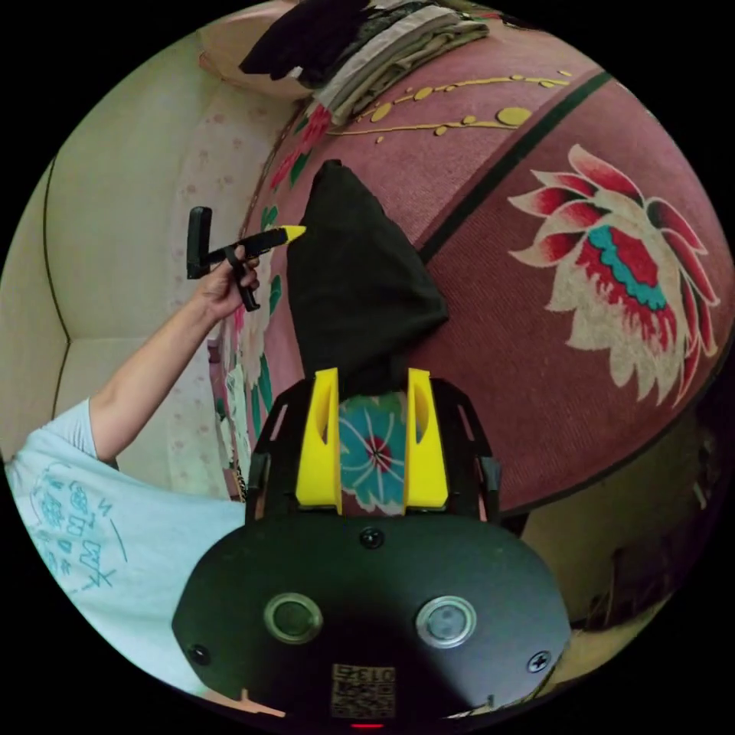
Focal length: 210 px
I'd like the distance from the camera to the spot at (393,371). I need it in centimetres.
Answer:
about 20.9 cm
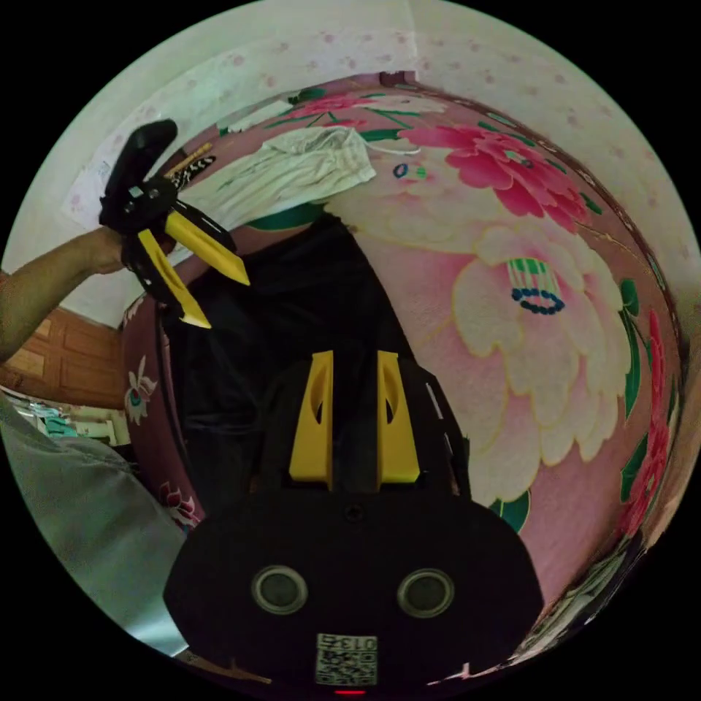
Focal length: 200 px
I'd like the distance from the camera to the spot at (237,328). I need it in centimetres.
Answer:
about 24.2 cm
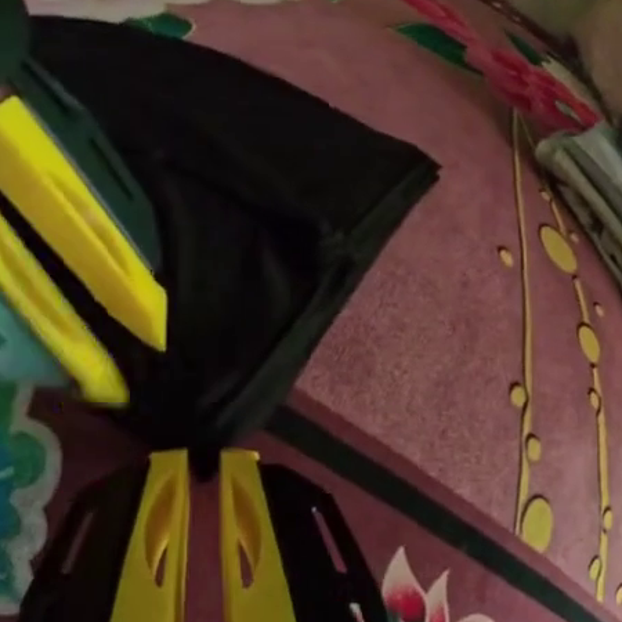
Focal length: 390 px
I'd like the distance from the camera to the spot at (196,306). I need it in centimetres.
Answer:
about 21.0 cm
